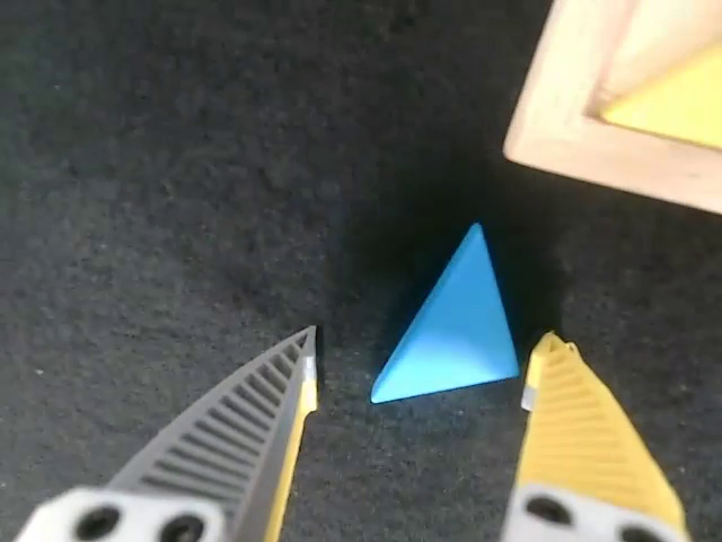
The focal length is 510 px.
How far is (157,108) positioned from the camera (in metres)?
0.103

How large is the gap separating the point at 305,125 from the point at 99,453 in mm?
113

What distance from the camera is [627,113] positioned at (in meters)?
0.086

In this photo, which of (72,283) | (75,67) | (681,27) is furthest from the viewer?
(72,283)

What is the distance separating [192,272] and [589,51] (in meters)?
0.090

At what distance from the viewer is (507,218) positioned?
0.100 m

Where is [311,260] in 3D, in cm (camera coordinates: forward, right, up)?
(11.1, -0.8, 0.1)

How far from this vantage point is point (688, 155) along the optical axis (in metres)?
0.087

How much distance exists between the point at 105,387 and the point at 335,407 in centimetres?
6.2

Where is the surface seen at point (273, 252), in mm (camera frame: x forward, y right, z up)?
(112, -16, 3)

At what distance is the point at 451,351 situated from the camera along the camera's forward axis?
109 mm

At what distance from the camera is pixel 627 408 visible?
11.3cm

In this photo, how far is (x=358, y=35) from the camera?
0.092 metres

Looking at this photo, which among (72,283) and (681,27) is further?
(72,283)

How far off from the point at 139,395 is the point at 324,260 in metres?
0.066

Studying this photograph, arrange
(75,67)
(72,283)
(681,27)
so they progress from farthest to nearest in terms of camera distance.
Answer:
(72,283), (75,67), (681,27)

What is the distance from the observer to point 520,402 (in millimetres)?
117

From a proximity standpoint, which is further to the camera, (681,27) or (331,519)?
(331,519)

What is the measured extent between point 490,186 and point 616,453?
0.166ft

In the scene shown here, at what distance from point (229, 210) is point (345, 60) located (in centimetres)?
3.9

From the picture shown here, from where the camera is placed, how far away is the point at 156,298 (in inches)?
4.80

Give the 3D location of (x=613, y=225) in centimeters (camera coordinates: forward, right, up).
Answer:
(9.7, 5.0, 0.7)
